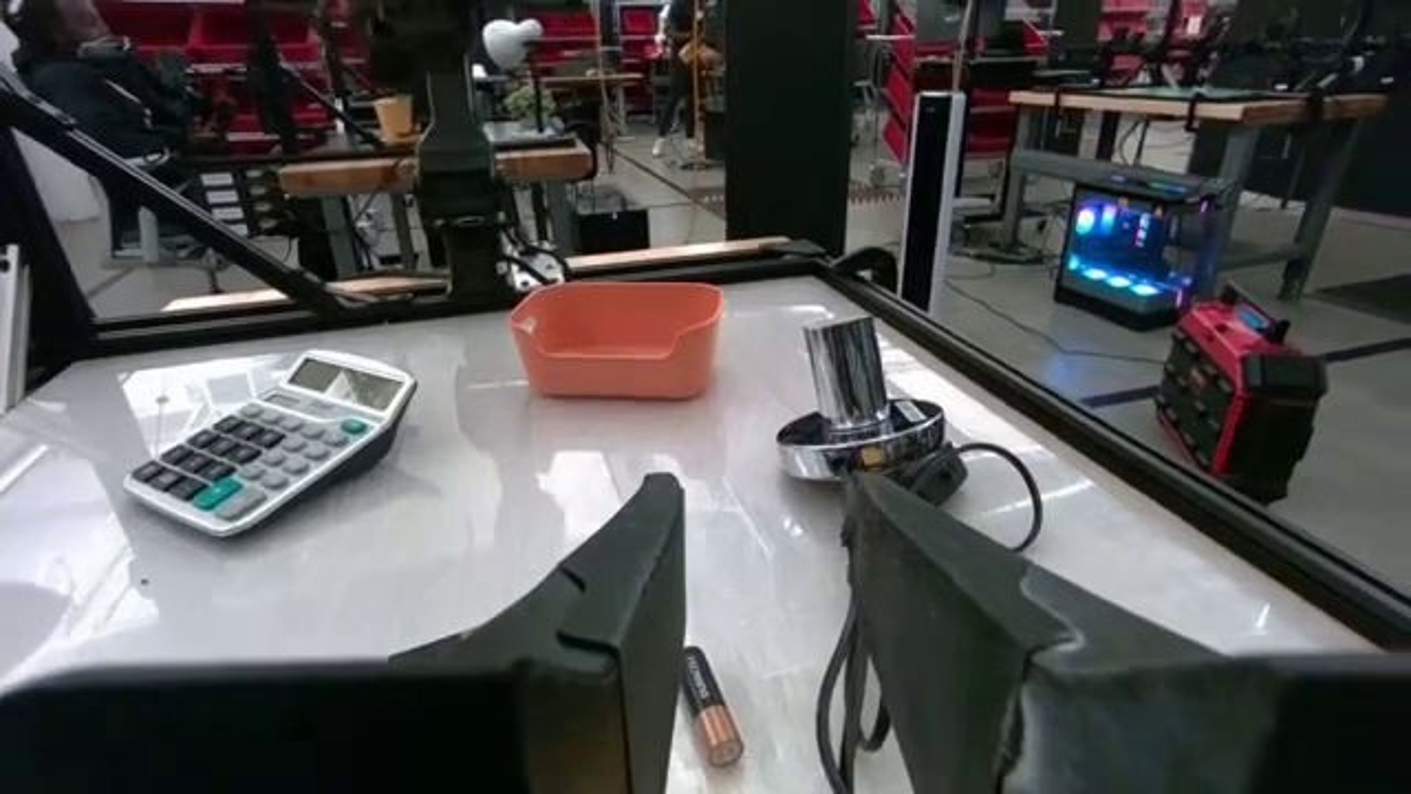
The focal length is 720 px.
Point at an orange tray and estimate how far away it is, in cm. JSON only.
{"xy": [618, 334], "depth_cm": 60.2}
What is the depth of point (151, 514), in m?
0.423
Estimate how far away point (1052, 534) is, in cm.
37.9
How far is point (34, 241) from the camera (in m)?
0.620
